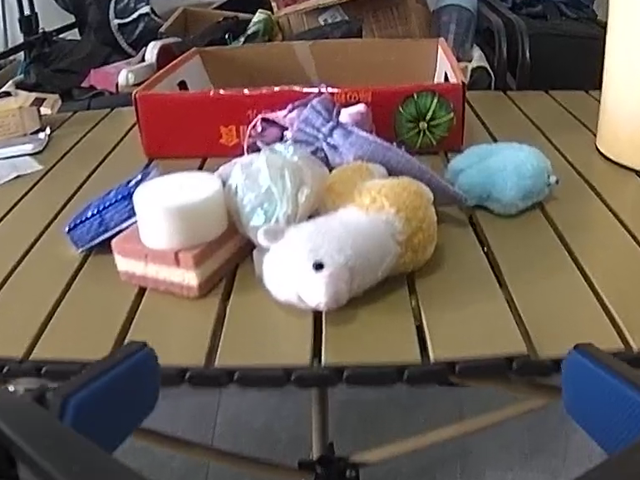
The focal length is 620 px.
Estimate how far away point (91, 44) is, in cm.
102.2
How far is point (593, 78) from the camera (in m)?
0.998
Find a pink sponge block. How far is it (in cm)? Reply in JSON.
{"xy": [178, 260], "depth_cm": 37.8}
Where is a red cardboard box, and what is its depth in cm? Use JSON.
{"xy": [184, 127], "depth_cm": 59.9}
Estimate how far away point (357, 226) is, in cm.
36.6
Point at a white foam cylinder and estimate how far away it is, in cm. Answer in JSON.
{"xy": [180, 208], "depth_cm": 37.3}
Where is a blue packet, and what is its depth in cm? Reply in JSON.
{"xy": [108, 215], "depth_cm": 42.4}
